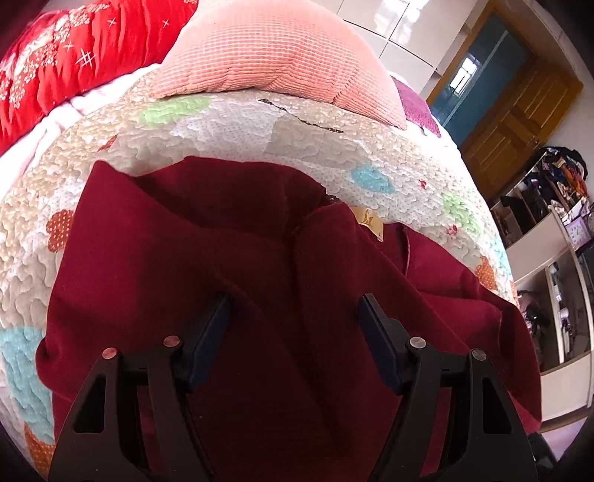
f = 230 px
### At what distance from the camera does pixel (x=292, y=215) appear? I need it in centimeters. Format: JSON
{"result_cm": 15.7}

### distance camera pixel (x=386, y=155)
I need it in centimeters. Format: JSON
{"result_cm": 29.3}

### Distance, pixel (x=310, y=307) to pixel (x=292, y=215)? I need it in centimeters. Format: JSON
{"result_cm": 6.5}

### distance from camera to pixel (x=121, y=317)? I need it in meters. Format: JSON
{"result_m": 0.082}

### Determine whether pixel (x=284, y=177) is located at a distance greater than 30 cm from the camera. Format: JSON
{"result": false}

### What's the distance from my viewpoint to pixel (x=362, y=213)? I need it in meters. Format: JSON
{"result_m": 0.190}

